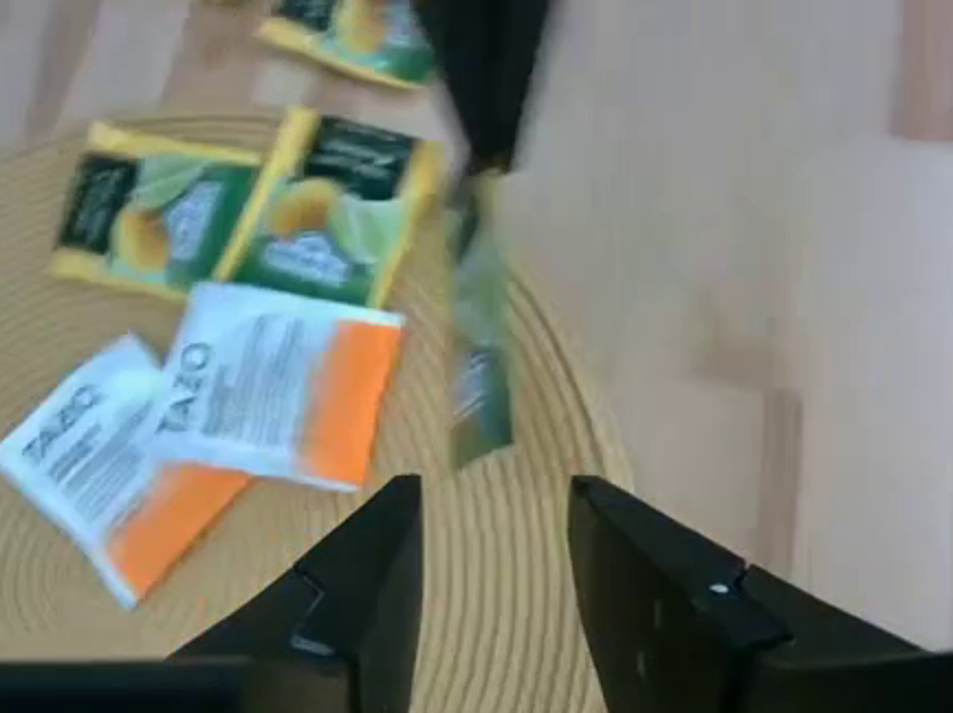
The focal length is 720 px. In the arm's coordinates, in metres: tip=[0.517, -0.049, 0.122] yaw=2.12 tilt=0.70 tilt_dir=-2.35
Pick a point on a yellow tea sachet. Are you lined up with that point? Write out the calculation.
Yellow tea sachet: pixel (159, 196)
Spot straight below the gripper: (548, 569)
Error right in the image ≈ -0.139 m
Error up in the image ≈ 0.137 m
Image right, in the arm's axes = (cos(yaw), sin(yaw)) = (cos(2.12), sin(2.12)) = (-0.522, 0.853)
Image up, in the arm's axes = (-sin(yaw), cos(yaw)) = (-0.853, -0.522)
Move = error right · image right + error up · image up = -0.139 · (-0.522, 0.853) + 0.137 · (-0.853, -0.522) = (-0.044, -0.190) m
New position = tip + move = (0.517, -0.049) + (-0.044, -0.190) = (0.473, -0.239) m
Length of the move = √((-0.044)² + (-0.190)²) = 0.195 m
Lined up (within 0.02 m)? 0.195 ≥ 0.02, so no
